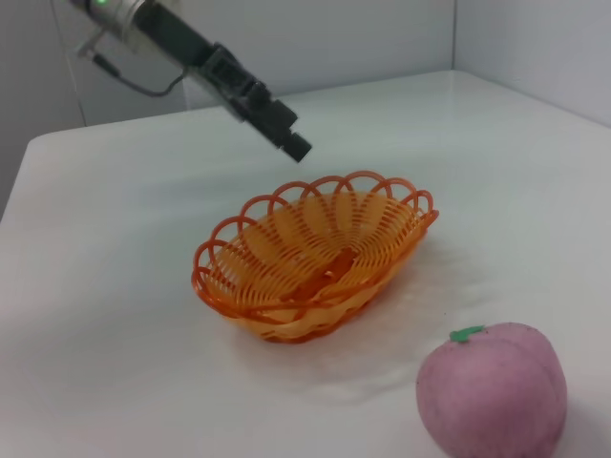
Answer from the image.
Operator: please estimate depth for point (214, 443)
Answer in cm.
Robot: 27.0cm.
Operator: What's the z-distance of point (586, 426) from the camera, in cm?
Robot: 26.2cm.
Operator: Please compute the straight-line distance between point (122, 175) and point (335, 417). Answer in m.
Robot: 0.390m.
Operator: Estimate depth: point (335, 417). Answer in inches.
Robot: 10.9in.
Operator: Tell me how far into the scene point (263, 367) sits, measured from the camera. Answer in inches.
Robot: 12.3in.
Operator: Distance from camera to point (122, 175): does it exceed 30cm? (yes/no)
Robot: Yes.
